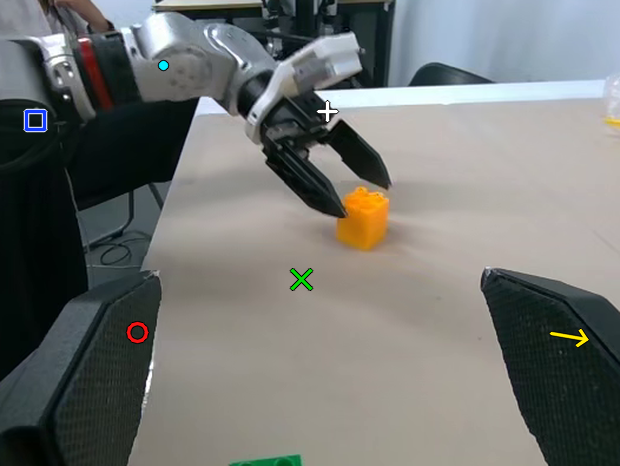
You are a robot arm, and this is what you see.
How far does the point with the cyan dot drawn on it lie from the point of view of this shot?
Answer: 14.5 inches.
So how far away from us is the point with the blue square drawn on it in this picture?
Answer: 13.2 inches.
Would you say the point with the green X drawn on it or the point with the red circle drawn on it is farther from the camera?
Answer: The point with the green X drawn on it.
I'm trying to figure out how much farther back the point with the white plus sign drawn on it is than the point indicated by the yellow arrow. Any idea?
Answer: 12.1 inches.
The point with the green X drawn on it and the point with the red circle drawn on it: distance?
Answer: 10.4 inches.
